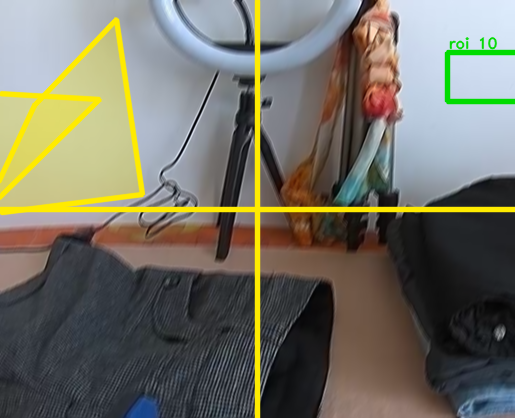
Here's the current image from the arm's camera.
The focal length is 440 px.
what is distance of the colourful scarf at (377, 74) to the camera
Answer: 44.9 cm
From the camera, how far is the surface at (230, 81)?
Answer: 58.6 cm
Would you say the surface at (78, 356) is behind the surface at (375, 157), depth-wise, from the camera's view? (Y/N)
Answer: N
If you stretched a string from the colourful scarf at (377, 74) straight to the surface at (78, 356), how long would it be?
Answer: 40.5 cm
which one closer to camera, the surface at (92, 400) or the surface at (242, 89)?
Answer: the surface at (92, 400)
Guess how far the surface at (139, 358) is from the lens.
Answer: 33.3 cm
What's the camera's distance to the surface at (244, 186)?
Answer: 63.1 cm
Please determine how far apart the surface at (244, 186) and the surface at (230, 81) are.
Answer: 14.9 cm
